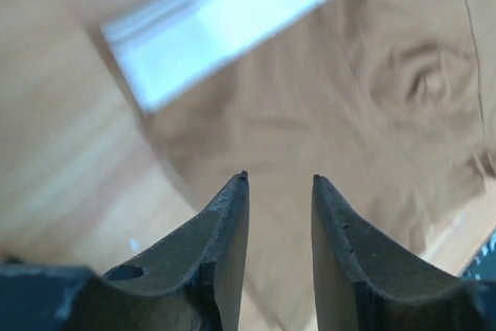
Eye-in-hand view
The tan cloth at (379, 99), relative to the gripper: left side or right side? Right for the tan cloth at (379, 99).
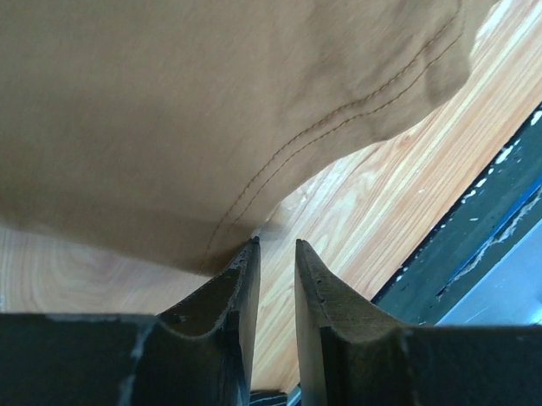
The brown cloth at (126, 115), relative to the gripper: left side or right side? Left for the brown cloth at (126, 115).
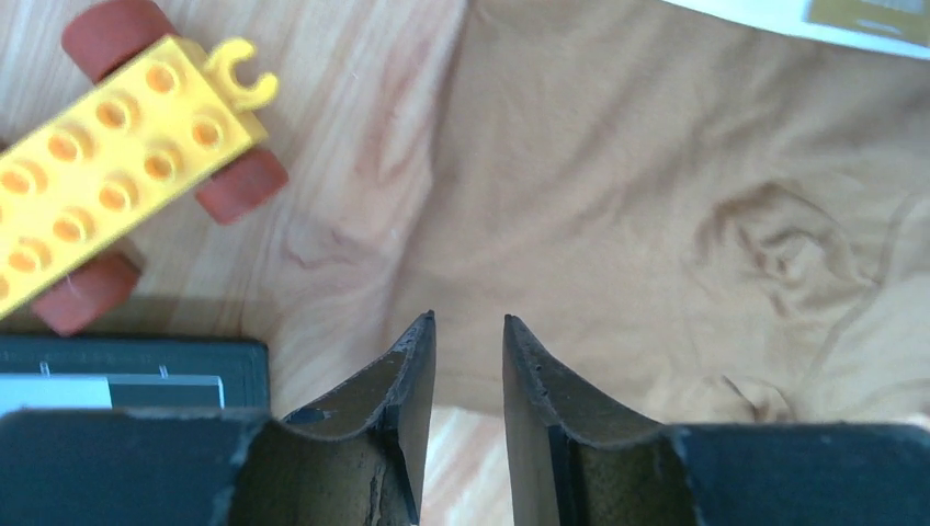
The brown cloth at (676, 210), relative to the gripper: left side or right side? Right for the brown cloth at (676, 210).
